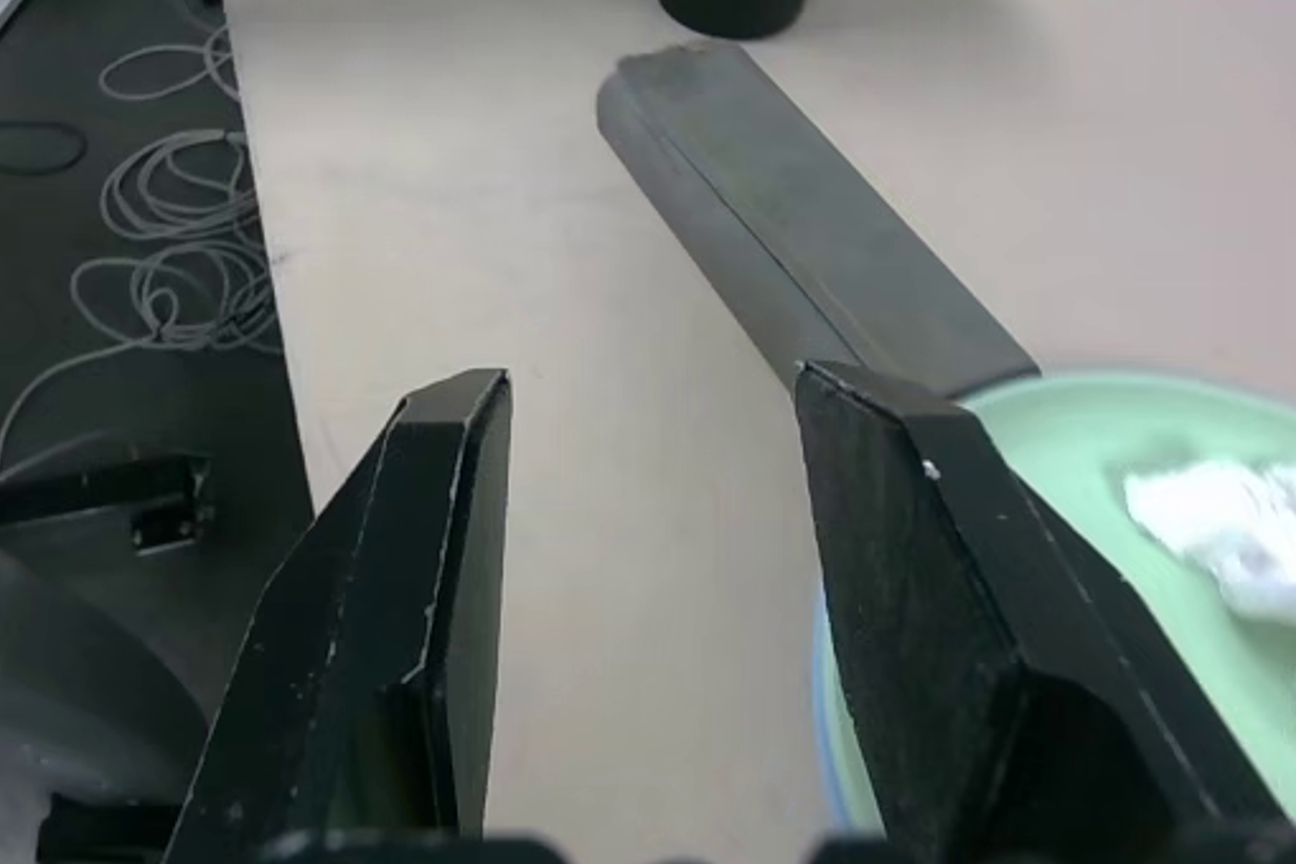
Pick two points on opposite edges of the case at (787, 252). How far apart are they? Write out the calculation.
Real size ≈ 5.1 cm
Edge pixels: (730, 306), (866, 180)
Apparent size = √((866 - 730)² + (306 - 180)²) = 185 px
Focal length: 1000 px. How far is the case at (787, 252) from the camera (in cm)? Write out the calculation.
Depth = focal length × real size / apparent size = 1000 × 5.1 / 185 = 27.6 cm
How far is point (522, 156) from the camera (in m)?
0.303
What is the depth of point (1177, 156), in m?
0.324
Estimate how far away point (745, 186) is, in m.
0.267
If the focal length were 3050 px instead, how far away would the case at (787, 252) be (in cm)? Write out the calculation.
Depth = focal length × real size / apparent size = 3050 × 5.1 / 185 = 84.1 cm
